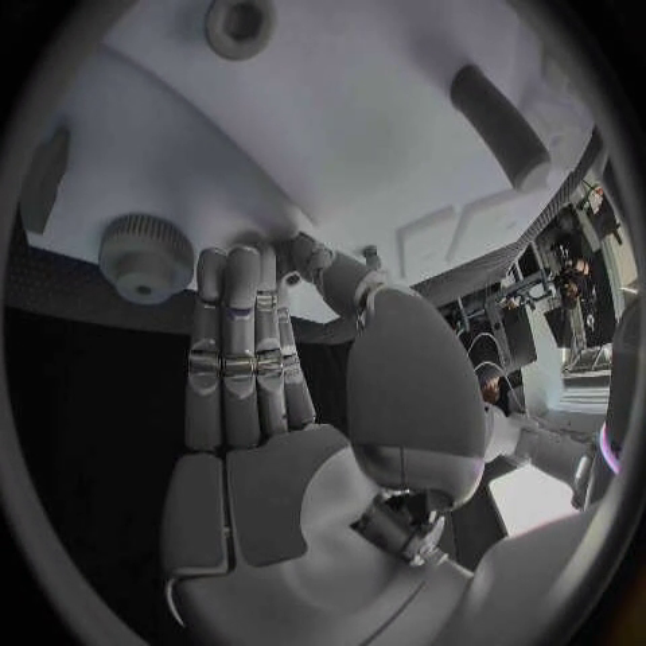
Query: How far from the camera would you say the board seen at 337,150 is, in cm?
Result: 6.6
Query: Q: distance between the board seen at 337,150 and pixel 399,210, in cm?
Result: 6.6
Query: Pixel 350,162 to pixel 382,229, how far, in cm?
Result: 6.6
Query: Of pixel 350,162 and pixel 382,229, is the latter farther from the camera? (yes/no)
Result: yes
